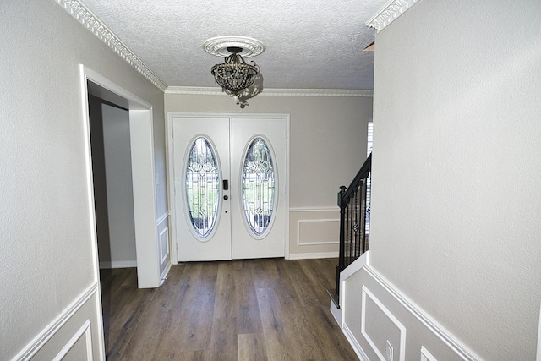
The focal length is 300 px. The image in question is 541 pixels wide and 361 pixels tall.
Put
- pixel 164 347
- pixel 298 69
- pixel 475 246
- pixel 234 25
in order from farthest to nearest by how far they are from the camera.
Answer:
1. pixel 298 69
2. pixel 164 347
3. pixel 234 25
4. pixel 475 246

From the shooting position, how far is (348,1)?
5.41 feet

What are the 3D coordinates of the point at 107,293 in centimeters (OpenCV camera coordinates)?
(-185, 129, 338)

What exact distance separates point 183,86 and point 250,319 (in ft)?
9.49

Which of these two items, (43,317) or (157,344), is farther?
(157,344)

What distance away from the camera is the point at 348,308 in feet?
8.27

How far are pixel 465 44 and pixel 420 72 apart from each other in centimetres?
29

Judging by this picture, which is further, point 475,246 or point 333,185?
point 333,185

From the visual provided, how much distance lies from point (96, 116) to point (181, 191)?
4.70 feet

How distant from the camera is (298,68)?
3.02 metres

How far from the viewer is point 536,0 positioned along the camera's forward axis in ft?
3.03

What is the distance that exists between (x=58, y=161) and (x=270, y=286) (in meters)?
2.66

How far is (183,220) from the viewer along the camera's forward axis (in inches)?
163

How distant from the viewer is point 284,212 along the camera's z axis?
4277mm

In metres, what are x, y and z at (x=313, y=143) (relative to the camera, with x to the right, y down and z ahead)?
(0.60, -0.53, 4.21)

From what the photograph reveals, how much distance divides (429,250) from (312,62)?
2.04 m

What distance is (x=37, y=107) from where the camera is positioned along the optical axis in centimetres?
135

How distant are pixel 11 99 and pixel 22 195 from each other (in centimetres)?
39

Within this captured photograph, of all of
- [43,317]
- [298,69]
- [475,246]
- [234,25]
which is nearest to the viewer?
[475,246]

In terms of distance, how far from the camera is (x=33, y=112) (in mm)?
1326

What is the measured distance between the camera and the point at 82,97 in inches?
68.6

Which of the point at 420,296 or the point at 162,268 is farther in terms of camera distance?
the point at 162,268

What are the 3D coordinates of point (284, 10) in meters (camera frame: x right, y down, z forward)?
(0.08, -1.01, 1.77)
